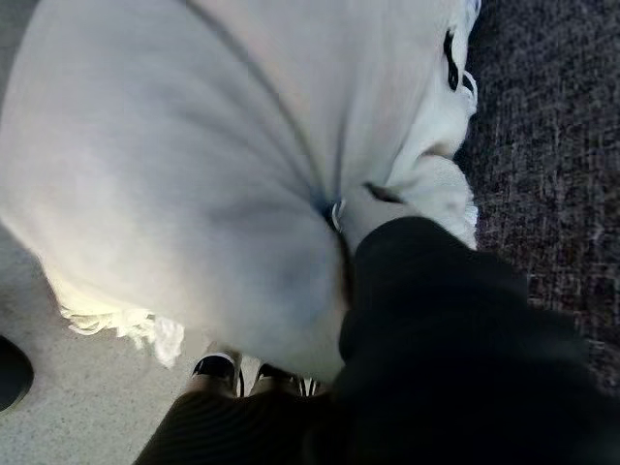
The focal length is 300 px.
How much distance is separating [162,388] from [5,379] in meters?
0.122

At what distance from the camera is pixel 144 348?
0.951ft

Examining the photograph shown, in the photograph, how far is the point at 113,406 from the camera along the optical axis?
273 millimetres

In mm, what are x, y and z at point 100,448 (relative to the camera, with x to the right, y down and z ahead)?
(-186, 190, 263)

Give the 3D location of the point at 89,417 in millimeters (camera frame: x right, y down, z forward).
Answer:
(-196, 162, 264)

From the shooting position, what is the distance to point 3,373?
0.775ft

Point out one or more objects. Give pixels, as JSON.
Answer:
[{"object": "fringe", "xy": [136, 329]}]

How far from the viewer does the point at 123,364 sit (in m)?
0.282

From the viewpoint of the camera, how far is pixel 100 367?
275 mm

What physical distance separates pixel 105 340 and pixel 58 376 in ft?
0.143

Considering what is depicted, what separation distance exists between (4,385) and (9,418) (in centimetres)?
3.2

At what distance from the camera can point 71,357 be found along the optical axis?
0.876ft

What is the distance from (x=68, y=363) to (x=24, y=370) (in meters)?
0.030

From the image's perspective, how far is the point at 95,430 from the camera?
26.4cm

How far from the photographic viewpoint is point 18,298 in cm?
25.9
